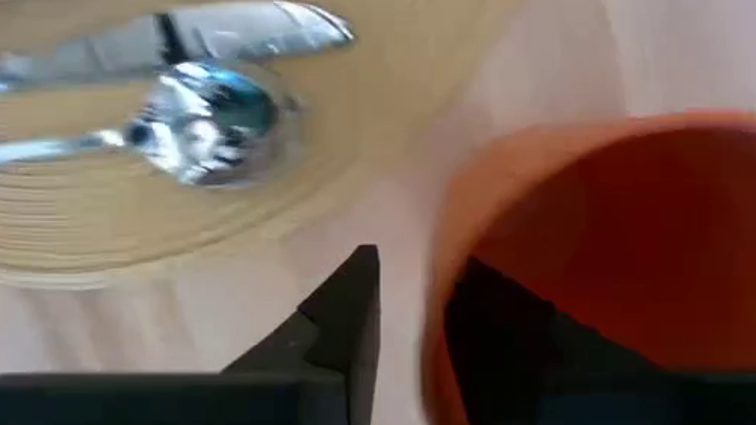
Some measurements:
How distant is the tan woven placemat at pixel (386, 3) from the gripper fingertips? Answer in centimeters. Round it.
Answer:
10 cm
